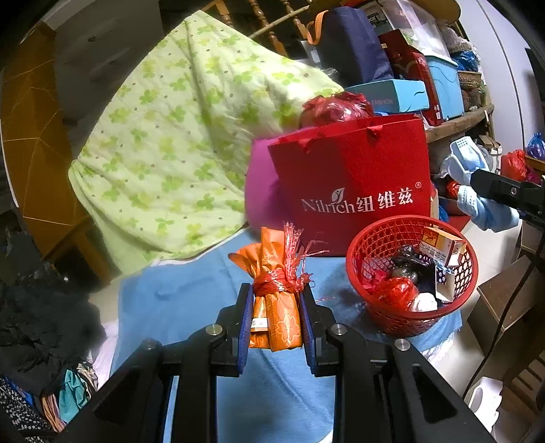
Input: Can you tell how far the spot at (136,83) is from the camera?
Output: 84.7 centimetres.
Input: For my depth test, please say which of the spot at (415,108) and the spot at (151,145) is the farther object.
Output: The spot at (151,145).
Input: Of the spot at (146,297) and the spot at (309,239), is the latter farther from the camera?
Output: No.
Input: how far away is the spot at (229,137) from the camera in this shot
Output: 89.7 centimetres.
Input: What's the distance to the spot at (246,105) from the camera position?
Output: 76.0 centimetres.
